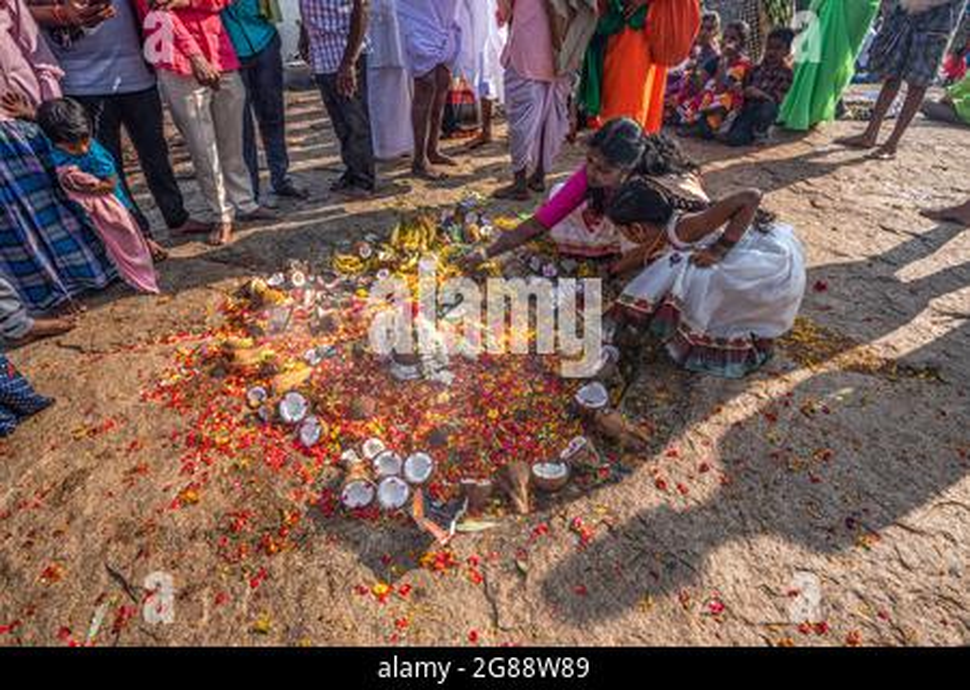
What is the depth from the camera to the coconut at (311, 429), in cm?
260.3
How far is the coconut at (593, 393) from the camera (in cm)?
274.8
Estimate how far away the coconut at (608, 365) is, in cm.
296.3
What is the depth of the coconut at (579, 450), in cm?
246.1
